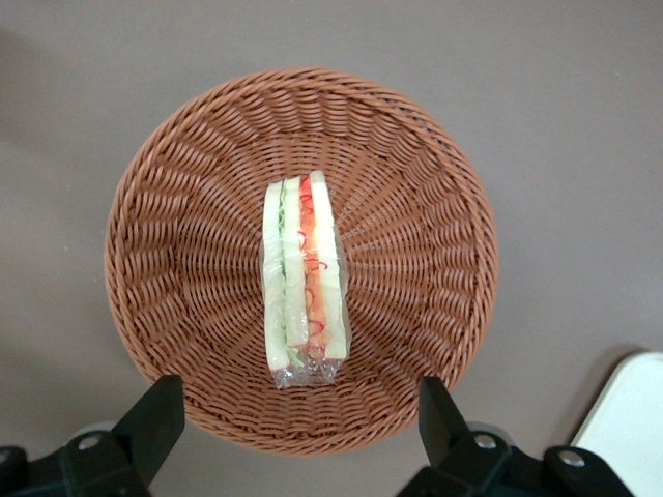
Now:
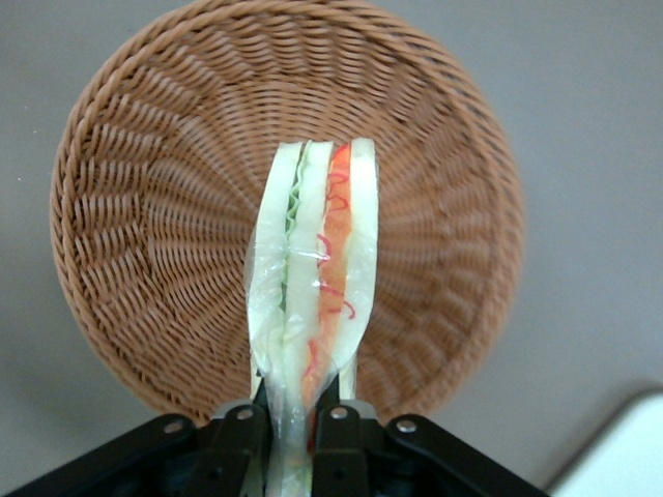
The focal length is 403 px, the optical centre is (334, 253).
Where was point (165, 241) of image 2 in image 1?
[198, 283]
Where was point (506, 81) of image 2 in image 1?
[462, 115]
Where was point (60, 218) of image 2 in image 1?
[113, 274]
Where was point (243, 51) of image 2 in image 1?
[251, 120]
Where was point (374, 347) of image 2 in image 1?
[390, 350]
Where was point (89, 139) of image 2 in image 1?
[133, 205]
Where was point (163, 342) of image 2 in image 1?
[206, 371]
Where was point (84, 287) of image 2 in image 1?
[137, 331]
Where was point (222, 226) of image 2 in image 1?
[246, 263]
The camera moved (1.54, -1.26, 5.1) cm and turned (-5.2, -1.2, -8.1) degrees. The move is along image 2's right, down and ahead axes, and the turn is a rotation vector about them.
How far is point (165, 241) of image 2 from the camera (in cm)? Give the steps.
Match in image 1: (198, 283)
Lens distortion: small
With the camera's turn undone = (198, 283) rotated by (5.2, 1.2, 8.1) degrees = (207, 228)
Parallax in x = 207 - 165 = 42 px
Pixels from centre = 207 - 334 = -127 px
Depth = (focal length · move right - pixels from centre · move ahead) / parallax = (403 · 1.54 - (-127) · 5.1) / 42 = (620.62 - (-647.7)) / 42 = 1268.32 / 42 = 30.2 cm
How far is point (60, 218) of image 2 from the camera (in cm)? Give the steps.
Match in image 1: (113, 274)
Lens distortion: small
With the camera's turn undone = (113, 274) rotated by (5.2, 1.2, 8.1) degrees = (125, 207)
Parallax in x = 125 - 60 = 65 px
Pixels from centre = 125 - 334 = -209 px
Depth = (focal length · move right - pixels from centre · move ahead) / parallax = (403 · 1.54 - (-209) · 5.1) / 65 = (620.62 - (-1065.9)) / 65 = 1686.52 / 65 = 25.9 cm
